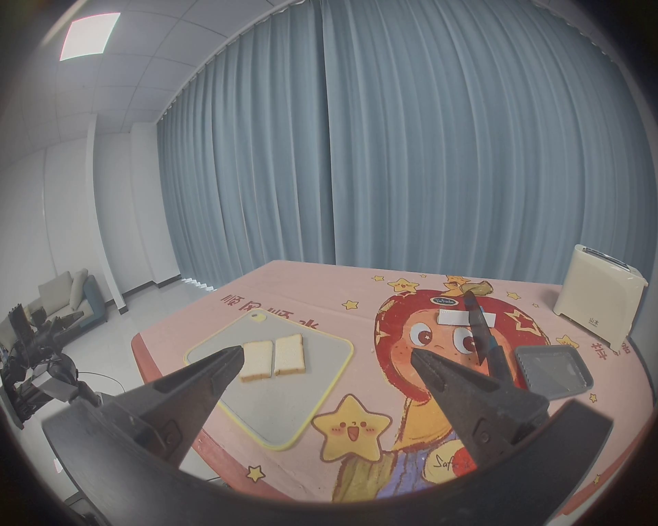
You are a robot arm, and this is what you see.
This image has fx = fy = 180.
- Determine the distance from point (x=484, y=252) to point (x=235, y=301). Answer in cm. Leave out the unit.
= 115.7
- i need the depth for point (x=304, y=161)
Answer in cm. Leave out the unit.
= 104.4
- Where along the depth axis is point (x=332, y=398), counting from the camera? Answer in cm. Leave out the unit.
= 19.2
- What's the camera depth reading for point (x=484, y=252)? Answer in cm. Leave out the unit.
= 77.5
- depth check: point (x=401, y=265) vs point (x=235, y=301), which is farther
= point (x=401, y=265)
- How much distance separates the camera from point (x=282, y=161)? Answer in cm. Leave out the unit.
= 112.0
